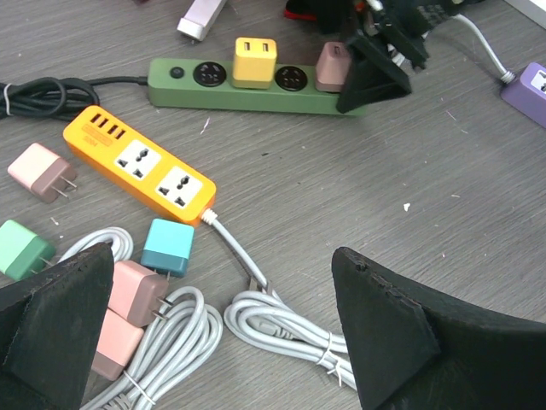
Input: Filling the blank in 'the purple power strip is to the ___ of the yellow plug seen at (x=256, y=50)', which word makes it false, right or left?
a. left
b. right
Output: a
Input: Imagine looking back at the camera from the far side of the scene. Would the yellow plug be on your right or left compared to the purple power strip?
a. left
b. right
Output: b
